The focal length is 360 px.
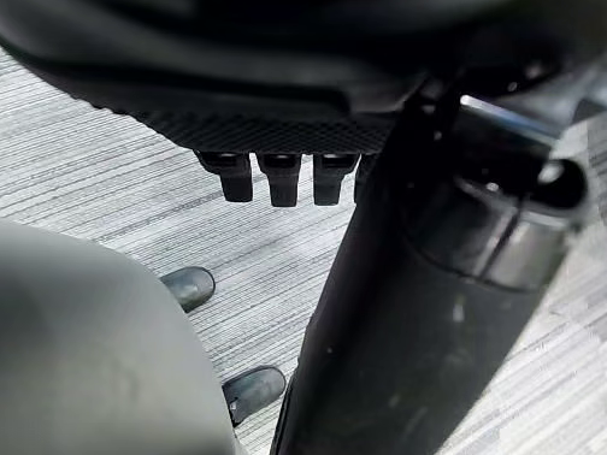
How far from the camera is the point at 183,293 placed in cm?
56.3

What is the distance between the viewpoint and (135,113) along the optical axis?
0.228 feet

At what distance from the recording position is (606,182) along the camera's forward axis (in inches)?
34.08

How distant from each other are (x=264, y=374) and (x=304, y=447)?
0.58 m

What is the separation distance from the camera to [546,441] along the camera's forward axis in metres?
0.76

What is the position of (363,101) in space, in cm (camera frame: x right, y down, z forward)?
(0.9, -1.8, 5.4)

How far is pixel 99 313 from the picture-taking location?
0.330 feet

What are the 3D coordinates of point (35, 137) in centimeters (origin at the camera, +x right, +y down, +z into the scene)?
(-38.6, -12.7, 55.5)

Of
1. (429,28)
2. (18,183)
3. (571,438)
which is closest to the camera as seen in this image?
(429,28)

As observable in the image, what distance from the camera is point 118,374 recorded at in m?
0.09

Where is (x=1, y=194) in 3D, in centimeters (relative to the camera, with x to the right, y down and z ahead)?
(-42.5, -4.5, 53.6)

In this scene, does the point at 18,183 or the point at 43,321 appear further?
the point at 18,183

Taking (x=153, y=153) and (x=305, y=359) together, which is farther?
(x=153, y=153)

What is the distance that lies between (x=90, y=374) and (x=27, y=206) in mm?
575

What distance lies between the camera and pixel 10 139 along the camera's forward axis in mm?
546

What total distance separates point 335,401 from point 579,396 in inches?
41.01

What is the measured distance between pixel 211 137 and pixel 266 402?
2.038ft

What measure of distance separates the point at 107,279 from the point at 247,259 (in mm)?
510

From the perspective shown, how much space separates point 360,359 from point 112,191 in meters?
0.60

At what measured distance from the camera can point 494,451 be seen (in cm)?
71.9

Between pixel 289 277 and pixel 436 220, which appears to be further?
pixel 289 277

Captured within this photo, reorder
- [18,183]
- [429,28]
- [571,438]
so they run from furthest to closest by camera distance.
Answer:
1. [571,438]
2. [18,183]
3. [429,28]

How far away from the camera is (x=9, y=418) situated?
0.07m
